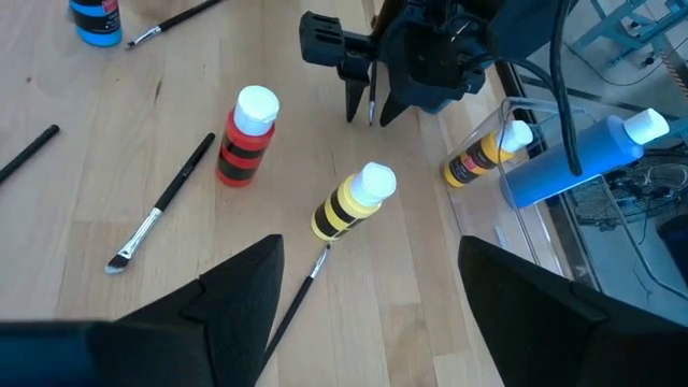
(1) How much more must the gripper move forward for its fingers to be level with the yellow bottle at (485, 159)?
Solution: 255mm
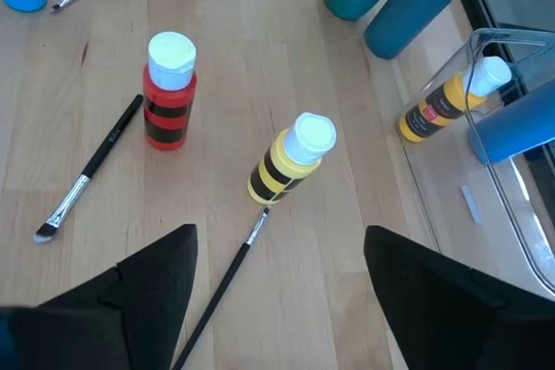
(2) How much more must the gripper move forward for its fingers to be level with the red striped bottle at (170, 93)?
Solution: 116mm
